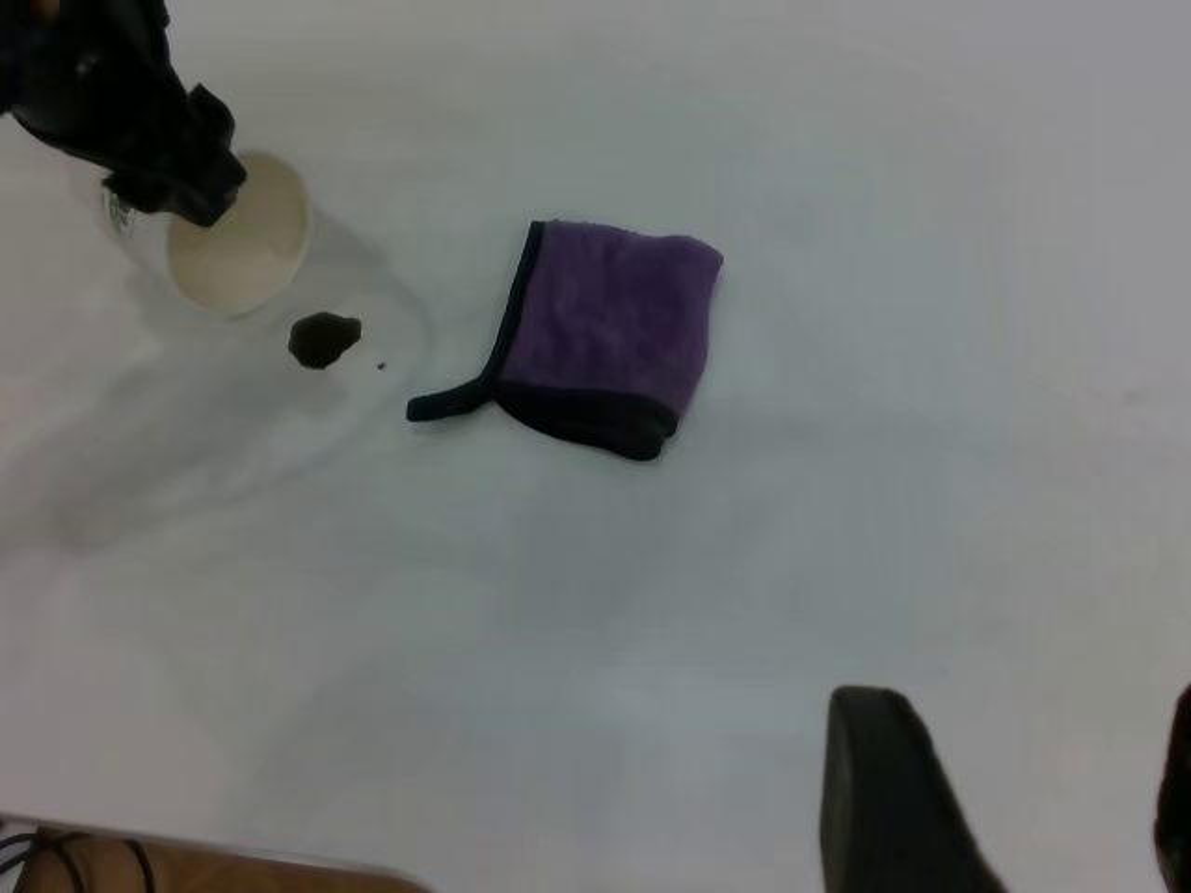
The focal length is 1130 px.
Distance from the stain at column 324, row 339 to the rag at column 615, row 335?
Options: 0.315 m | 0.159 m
0.159 m
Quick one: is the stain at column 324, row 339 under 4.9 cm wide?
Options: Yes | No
Yes
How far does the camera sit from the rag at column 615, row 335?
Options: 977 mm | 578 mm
578 mm
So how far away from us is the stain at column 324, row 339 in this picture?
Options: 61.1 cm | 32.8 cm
61.1 cm
